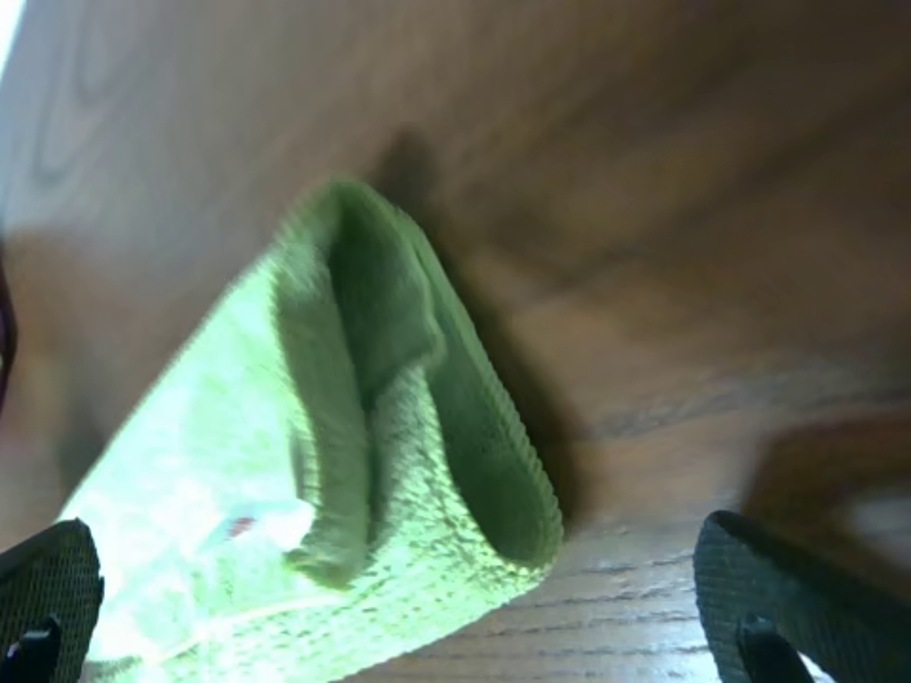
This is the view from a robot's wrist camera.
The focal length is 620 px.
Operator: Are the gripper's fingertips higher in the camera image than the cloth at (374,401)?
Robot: no
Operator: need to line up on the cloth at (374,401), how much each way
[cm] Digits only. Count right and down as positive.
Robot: [-0.2, -0.3]
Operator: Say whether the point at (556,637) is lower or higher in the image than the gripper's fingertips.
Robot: lower
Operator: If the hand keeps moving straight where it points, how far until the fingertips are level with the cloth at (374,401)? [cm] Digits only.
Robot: 4.5
